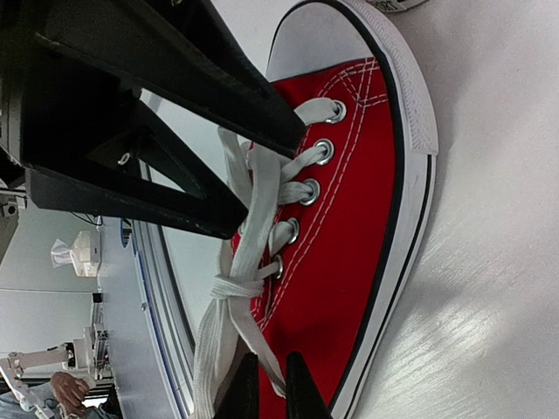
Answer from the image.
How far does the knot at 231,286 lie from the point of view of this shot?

~10.4 centimetres.

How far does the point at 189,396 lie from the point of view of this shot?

~25.7 centimetres.

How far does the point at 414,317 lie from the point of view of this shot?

~11.5 centimetres.

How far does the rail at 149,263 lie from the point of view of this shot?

~36.1 centimetres.

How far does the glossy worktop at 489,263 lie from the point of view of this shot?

~9.3 centimetres.

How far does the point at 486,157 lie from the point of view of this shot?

~9.7 centimetres.

